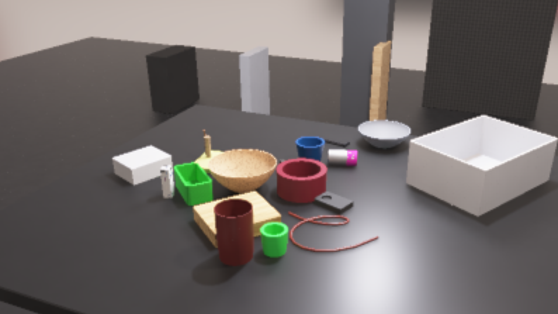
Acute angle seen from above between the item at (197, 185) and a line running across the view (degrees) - 66°
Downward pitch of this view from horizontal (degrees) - 24°
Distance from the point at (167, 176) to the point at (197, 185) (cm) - 6.3 centimeters
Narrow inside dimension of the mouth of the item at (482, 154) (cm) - 16.7 centimeters
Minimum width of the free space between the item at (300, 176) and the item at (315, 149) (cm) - 4.1 centimeters
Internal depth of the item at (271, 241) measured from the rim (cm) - 3.6 centimeters
